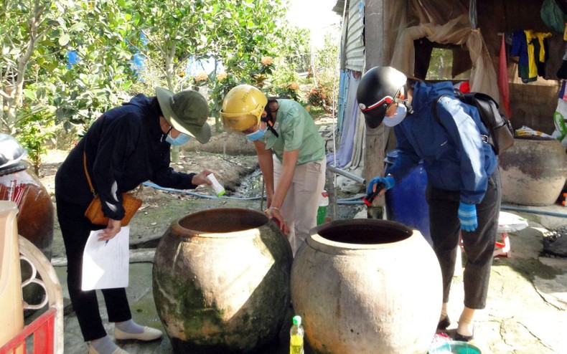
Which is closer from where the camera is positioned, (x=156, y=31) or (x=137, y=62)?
(x=156, y=31)

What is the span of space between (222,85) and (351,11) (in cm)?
295

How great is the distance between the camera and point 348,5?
10312 millimetres

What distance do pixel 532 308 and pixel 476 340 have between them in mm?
799

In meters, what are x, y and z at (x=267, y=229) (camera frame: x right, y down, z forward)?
(-0.10, 0.33, 2.93)

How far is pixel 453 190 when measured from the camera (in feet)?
9.30

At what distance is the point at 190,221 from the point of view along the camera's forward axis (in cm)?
325

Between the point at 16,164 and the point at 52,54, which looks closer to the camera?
the point at 16,164

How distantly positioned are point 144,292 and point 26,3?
3030mm

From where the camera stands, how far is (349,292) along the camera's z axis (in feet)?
7.82

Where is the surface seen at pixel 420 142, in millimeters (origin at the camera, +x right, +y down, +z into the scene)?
(826, -210, 2799)

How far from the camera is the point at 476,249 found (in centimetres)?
287

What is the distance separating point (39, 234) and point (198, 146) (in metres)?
7.95

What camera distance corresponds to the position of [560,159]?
20.2 feet

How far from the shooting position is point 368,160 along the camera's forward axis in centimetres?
384

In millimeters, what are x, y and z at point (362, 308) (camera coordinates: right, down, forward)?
(403, 675, 2373)

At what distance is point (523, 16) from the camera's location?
7.30 meters

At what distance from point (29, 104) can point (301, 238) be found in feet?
14.2

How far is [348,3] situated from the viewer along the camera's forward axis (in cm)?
1045

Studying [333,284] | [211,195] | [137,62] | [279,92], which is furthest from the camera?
[279,92]

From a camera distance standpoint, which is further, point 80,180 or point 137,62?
point 137,62

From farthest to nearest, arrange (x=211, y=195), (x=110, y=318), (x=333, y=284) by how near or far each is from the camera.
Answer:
(x=211, y=195) → (x=110, y=318) → (x=333, y=284)

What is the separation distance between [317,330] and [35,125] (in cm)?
490
